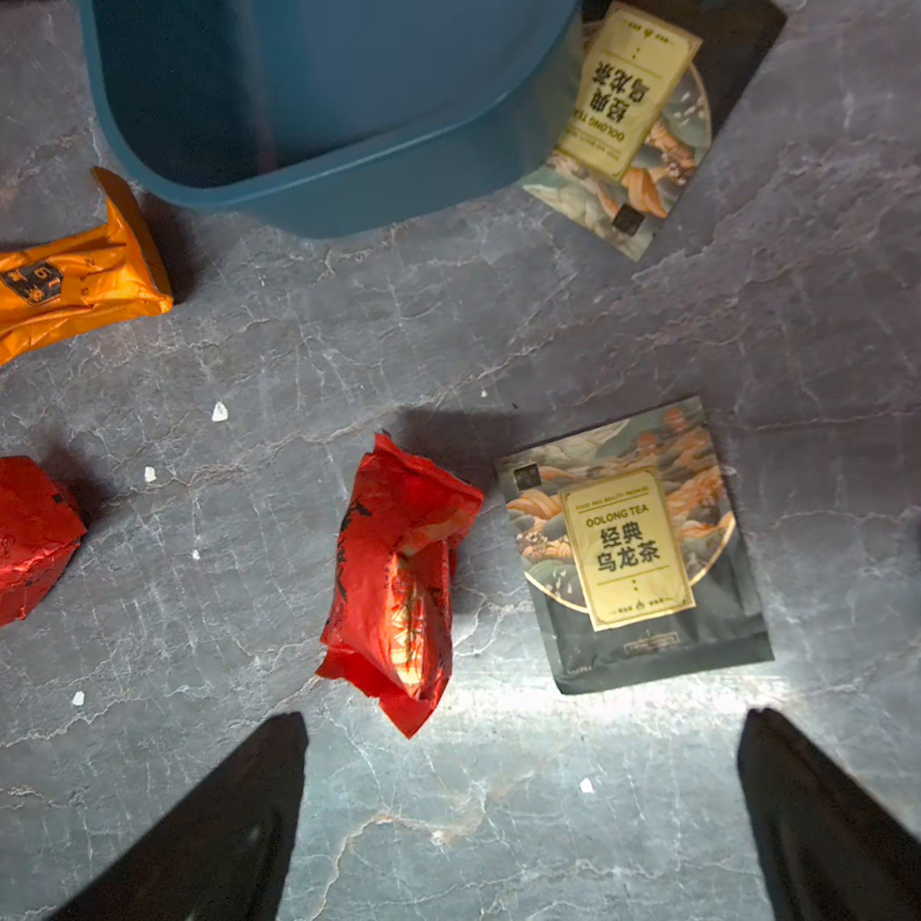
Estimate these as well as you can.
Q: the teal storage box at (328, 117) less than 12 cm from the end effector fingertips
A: no
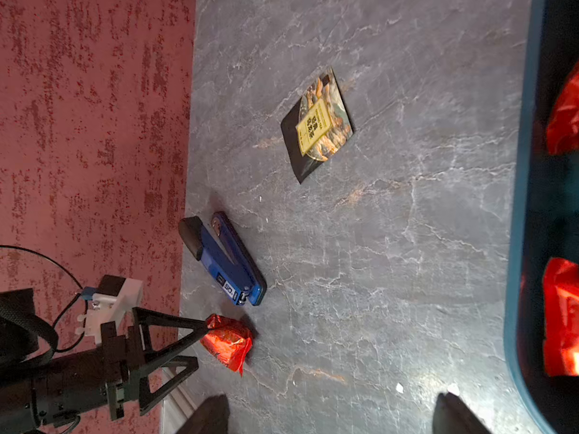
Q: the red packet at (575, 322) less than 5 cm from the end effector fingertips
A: no
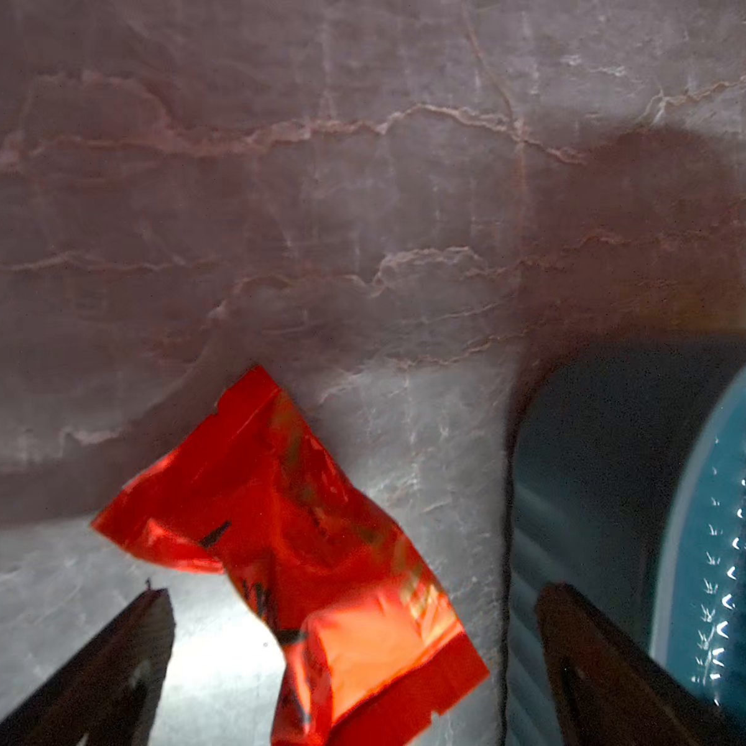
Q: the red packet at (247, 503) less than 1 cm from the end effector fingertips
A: no
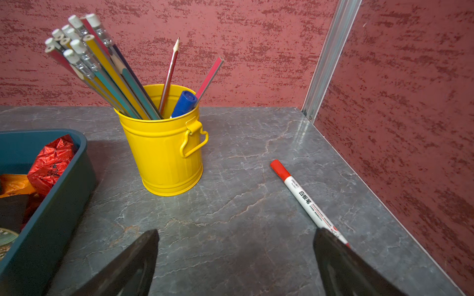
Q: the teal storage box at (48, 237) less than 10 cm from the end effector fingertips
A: no
